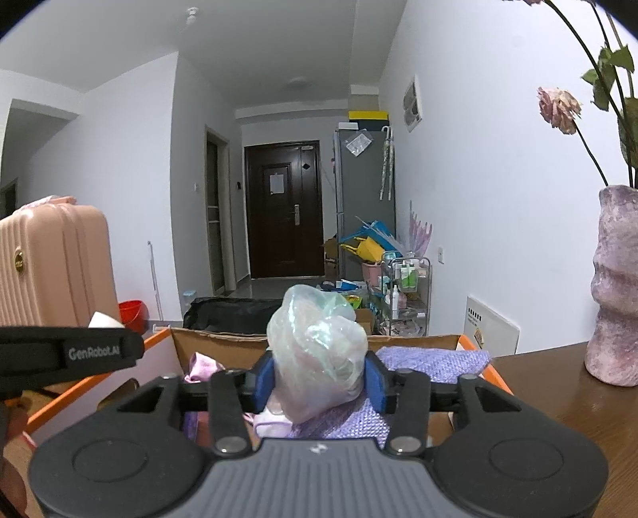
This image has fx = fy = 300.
[INFO] 3D dist the point at column 514, row 164 to the point at column 123, row 249: 3.01 metres
[INFO] depth to the point at column 452, row 187: 1.32 metres
[INFO] the point at column 291, row 120 / the point at column 345, row 102 distance: 0.87 metres
[INFO] distance camera to the point at column 229, row 41: 1.97 metres
